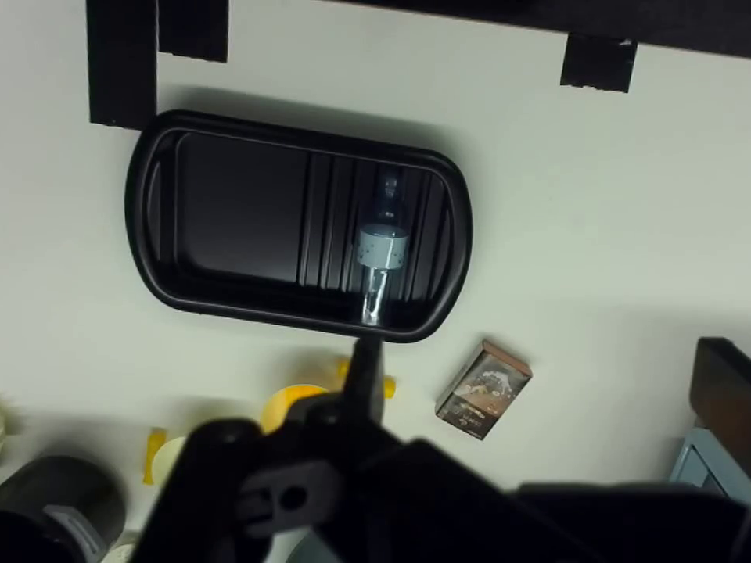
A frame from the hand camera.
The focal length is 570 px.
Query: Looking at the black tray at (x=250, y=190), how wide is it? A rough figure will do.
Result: around 15 cm
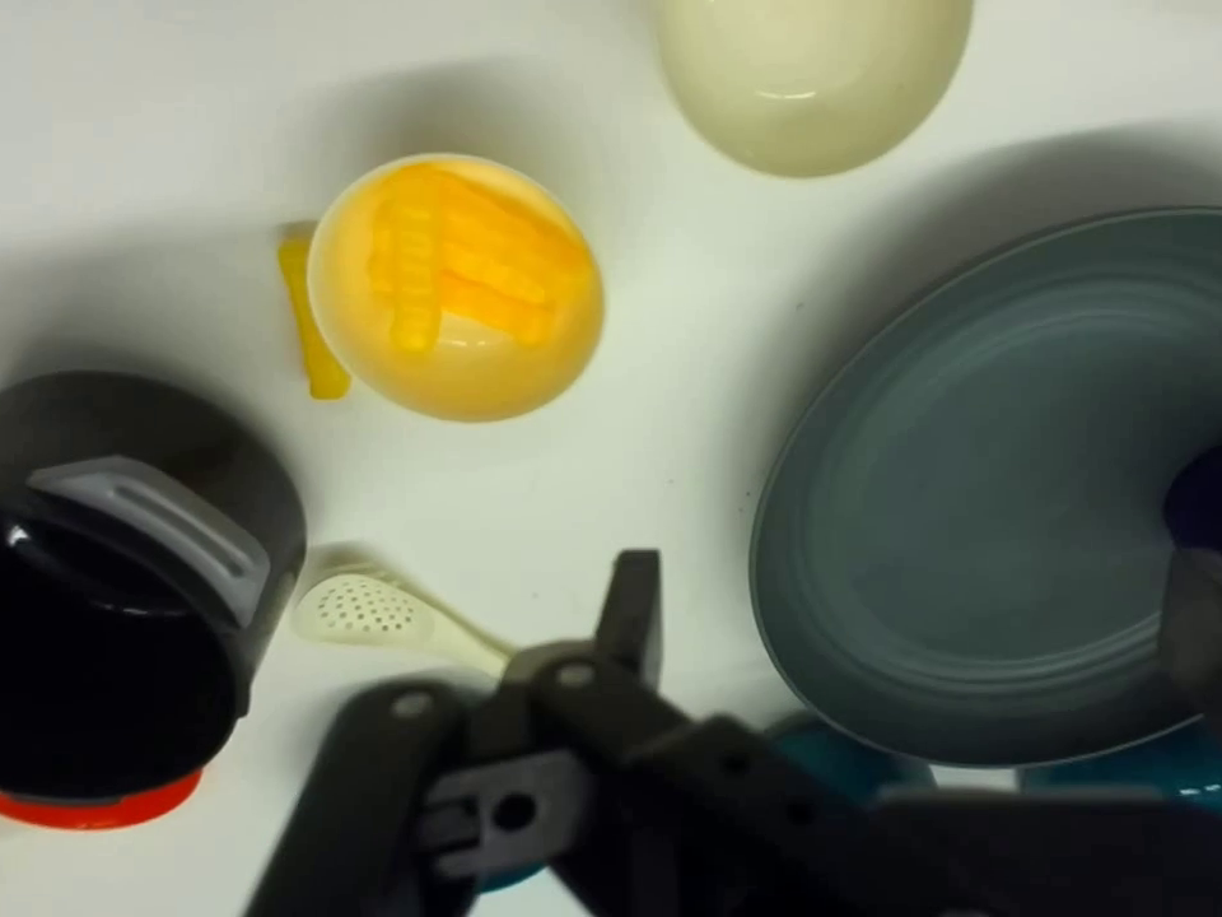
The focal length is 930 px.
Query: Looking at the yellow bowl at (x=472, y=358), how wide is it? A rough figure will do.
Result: around 8 cm
